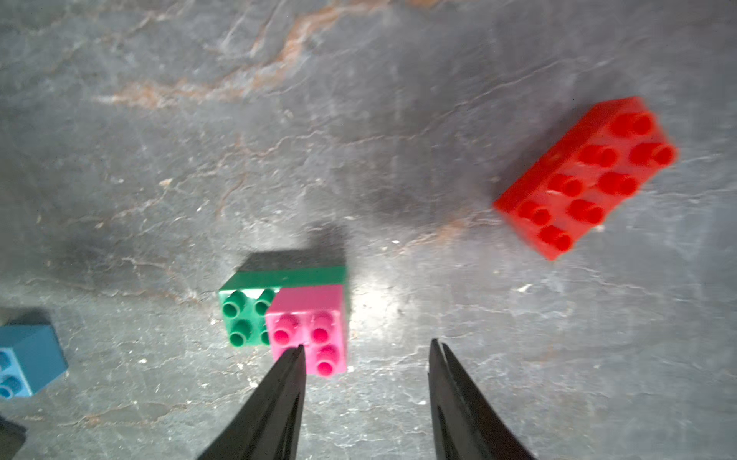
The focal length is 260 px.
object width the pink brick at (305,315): 3.4 centimeters.
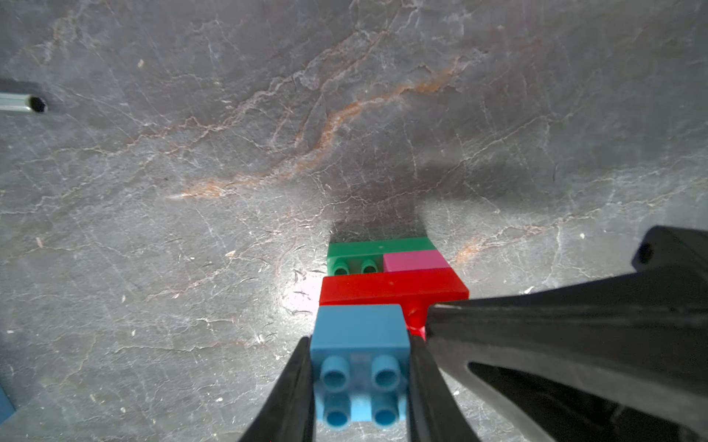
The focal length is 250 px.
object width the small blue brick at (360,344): 3.1 centimeters.
